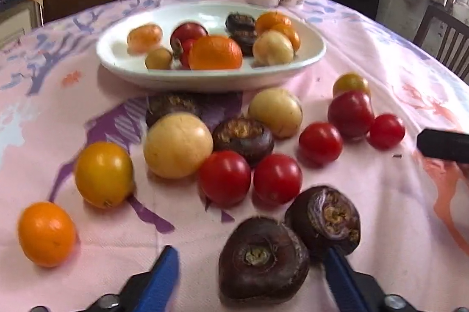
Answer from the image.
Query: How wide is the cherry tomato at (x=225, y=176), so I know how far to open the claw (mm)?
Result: Just about 30 mm.
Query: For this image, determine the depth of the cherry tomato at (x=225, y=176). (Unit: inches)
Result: The depth is 5.5 in.
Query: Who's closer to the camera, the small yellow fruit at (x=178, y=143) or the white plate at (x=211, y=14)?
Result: The small yellow fruit, I think.
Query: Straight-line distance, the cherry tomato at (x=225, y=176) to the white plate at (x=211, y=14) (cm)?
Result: 31.9 cm
